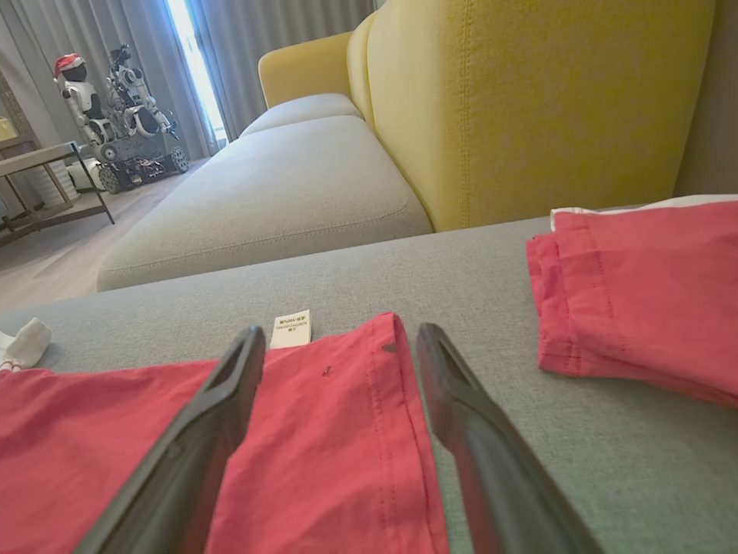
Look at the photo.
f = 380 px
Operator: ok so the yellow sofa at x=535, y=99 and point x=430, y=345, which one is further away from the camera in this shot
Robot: yellow sofa at x=535, y=99
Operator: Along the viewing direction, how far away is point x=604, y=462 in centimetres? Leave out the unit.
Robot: 15.4
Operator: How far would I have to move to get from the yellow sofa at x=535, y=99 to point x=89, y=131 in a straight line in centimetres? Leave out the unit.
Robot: 364.8
